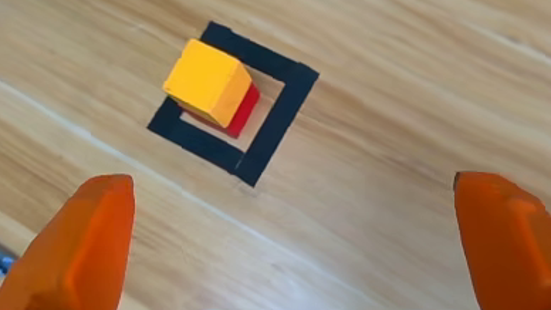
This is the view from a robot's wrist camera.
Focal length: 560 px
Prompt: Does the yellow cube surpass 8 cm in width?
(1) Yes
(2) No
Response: 2

